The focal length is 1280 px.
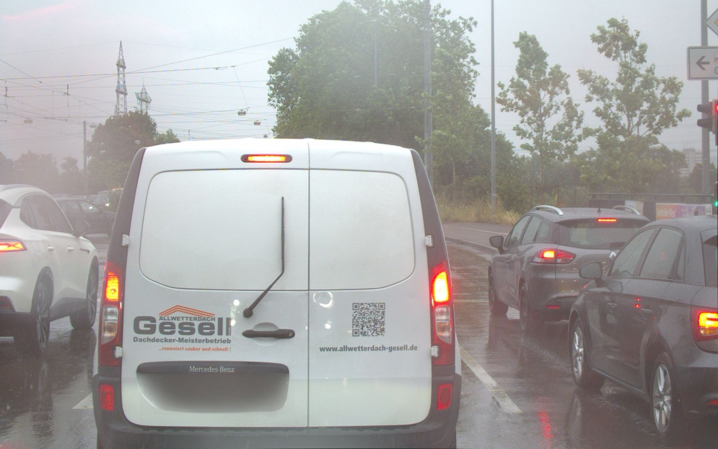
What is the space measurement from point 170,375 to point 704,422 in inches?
127

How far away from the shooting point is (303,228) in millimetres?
5806

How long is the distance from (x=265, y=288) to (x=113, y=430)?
925 mm

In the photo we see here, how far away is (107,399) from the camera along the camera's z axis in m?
5.81

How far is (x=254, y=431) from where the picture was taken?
5.74 m

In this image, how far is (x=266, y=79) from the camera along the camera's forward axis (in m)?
5.77

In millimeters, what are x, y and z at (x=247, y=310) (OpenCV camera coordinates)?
(-493, 406, 5777)

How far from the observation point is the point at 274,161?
5.88 metres

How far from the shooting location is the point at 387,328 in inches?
228

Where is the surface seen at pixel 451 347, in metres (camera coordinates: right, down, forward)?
(0.43, 0.57, 5.82)

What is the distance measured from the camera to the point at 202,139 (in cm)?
582

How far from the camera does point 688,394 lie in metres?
7.33

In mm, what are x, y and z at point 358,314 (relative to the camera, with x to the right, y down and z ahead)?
(8, 423, 5778)

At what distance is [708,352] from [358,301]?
2.62 m

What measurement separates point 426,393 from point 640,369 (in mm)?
1970

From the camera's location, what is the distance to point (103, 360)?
5.82 meters

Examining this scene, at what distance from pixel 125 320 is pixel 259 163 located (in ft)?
3.04

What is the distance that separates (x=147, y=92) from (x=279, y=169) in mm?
946
